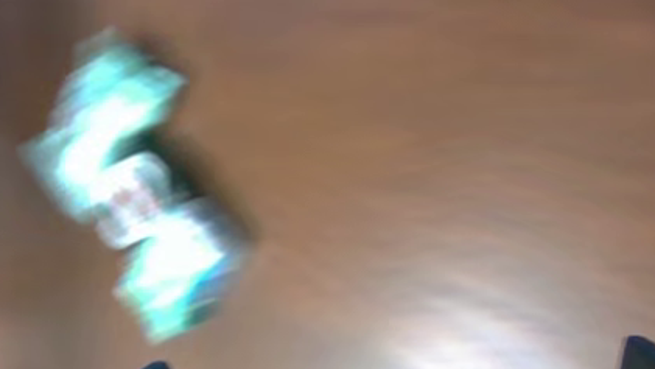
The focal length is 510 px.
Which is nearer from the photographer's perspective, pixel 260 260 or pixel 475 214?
pixel 475 214

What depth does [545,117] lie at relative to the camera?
21.6 cm

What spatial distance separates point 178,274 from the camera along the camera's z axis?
325 millimetres

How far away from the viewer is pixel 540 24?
0.217 m

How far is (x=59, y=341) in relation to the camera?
49.0cm

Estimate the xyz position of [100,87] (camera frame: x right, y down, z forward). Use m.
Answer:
(-0.148, -0.063, 0.353)

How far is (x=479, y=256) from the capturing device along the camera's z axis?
9.34 inches

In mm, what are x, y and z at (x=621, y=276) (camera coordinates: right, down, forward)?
(124, 39, 199)

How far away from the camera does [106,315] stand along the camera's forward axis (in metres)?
0.439

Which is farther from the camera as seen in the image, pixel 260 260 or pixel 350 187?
pixel 260 260

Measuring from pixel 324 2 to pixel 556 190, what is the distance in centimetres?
16.3

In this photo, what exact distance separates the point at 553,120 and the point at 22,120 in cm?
47.9

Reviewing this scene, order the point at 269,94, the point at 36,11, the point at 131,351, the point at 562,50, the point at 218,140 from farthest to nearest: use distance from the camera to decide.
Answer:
the point at 36,11
the point at 131,351
the point at 218,140
the point at 269,94
the point at 562,50

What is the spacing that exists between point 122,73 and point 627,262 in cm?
31.4

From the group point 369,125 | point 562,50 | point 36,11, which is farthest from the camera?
point 36,11

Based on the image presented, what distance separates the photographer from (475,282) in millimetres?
239

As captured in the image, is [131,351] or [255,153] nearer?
[255,153]

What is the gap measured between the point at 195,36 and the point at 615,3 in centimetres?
25.9

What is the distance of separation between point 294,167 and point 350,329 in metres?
0.100

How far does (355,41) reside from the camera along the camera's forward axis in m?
0.276

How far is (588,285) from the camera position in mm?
207

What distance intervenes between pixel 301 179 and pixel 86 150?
167 millimetres

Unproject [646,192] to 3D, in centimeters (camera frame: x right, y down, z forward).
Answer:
(13.0, 0.3, 19.2)
